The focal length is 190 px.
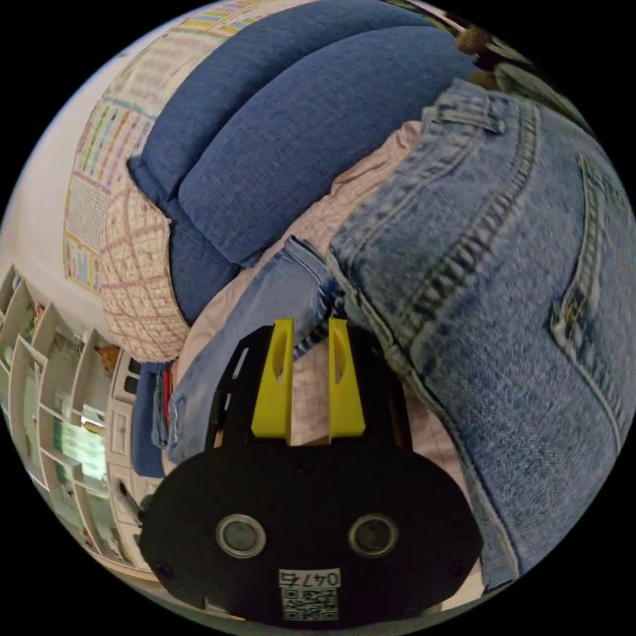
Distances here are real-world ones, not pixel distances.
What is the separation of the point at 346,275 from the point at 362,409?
10.7cm

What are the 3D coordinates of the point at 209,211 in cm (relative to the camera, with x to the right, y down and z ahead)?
(-29.7, -29.8, 39.3)

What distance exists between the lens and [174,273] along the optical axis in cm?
52.1

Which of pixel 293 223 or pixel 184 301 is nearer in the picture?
pixel 293 223

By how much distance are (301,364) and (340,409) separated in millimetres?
207

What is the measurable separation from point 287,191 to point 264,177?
6.3cm

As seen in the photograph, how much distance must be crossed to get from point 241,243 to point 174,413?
2.697 ft

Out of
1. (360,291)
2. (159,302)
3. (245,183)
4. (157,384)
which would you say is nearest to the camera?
(360,291)

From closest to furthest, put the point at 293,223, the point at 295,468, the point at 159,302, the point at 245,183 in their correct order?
the point at 295,468 < the point at 245,183 < the point at 293,223 < the point at 159,302

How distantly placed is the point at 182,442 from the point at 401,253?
33.05 inches

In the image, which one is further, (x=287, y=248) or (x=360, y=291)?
(x=287, y=248)

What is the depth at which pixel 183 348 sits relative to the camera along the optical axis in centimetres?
74.4

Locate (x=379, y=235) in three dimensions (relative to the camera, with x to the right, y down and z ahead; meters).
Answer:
(0.043, -0.065, 0.125)

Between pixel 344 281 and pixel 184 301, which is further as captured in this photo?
pixel 184 301

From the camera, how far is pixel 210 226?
0.426 m

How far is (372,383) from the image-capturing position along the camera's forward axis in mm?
77

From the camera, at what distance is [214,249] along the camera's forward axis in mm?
533

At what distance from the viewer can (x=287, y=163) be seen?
0.317 metres

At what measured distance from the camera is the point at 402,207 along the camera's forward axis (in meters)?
0.116

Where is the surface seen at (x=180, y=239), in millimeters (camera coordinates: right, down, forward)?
(-463, -278, 476)

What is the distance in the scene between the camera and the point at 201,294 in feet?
2.000

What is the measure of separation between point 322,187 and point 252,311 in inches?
13.18

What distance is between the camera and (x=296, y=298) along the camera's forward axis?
32.0cm
